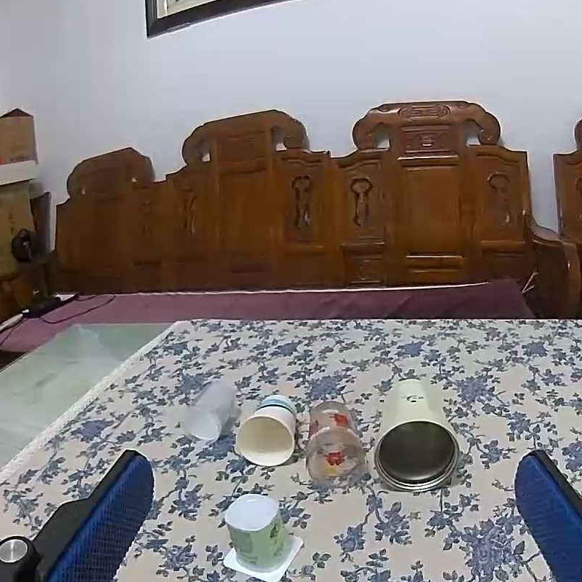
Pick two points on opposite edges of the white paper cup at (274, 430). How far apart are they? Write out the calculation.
True size ~ 7.0 cm
Endpoints: (239, 427), (296, 433)
Size in the image = sqrt((296 - 239)**2 + (433 - 427)**2) = 57 px
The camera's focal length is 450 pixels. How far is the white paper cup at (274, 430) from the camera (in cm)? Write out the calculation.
Depth = focal length * true size / size in the image = 450 * 7.0 / 57 = 55.3 cm
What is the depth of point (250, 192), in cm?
164.5
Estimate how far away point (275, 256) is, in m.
1.656
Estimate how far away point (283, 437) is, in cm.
52.2
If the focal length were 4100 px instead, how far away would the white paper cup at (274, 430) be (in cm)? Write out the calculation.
Depth = focal length * true size / size in the image = 4100 * 7.0 / 57 = 503.5 cm
